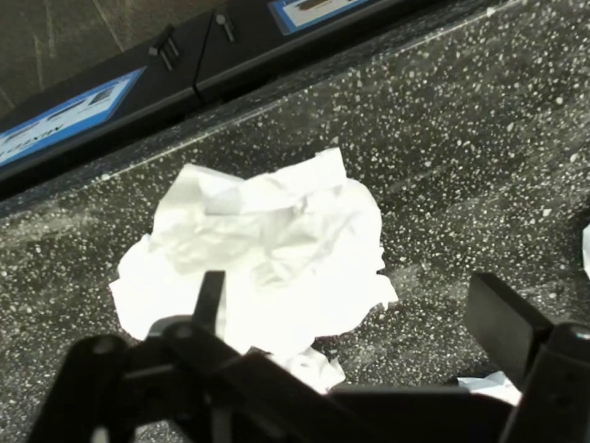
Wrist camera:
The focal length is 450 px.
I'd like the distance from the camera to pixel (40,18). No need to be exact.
0.94 metres.
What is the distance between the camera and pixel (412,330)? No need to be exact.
0.34 metres.
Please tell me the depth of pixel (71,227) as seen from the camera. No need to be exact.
0.26 metres.
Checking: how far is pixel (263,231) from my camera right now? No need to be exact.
0.23 metres.
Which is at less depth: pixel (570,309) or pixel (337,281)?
Pixel (337,281).
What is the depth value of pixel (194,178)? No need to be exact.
0.22 metres.
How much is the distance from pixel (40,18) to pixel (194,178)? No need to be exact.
0.97 metres.
